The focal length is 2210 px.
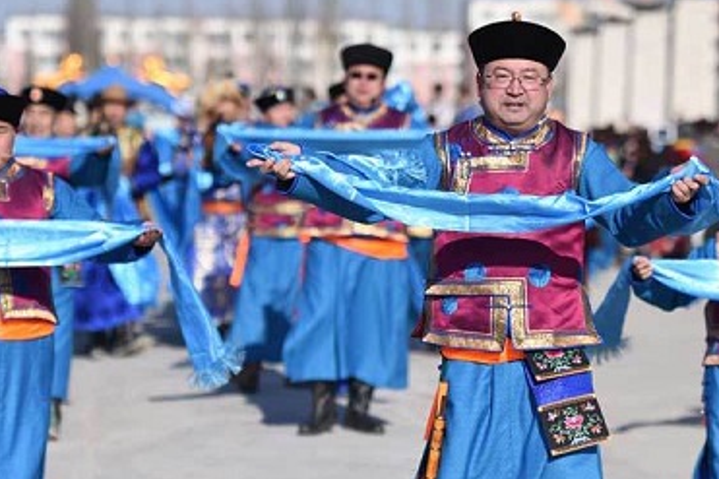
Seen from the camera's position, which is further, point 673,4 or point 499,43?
point 673,4

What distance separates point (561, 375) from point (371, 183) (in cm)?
85

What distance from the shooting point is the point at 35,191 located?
810 centimetres

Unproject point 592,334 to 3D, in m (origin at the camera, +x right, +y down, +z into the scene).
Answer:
(0.72, 0.30, 6.85)

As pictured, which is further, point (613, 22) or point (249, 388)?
point (613, 22)

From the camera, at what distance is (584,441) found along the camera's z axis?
22.0 ft

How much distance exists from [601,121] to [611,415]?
4401cm

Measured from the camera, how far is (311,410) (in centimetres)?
1263

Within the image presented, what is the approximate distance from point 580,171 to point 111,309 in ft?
28.0

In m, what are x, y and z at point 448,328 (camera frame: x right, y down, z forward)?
(0.28, 0.28, 6.87)

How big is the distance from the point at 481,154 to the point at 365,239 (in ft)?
16.9

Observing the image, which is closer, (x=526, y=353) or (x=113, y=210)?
(x=526, y=353)

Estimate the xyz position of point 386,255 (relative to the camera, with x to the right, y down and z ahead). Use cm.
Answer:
(15, 9, 1215)

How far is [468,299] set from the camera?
684 cm

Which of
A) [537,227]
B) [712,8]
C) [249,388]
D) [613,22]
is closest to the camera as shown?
[537,227]

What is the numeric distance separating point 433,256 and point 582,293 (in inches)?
19.7

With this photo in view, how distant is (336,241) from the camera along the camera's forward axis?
1202cm

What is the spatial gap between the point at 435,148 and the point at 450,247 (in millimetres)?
334

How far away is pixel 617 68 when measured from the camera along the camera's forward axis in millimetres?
57986

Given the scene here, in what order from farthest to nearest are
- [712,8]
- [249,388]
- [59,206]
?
[712,8] → [249,388] → [59,206]

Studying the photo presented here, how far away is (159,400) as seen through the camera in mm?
13158

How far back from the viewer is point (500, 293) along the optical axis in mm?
6794

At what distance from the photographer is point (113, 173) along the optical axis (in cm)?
1143
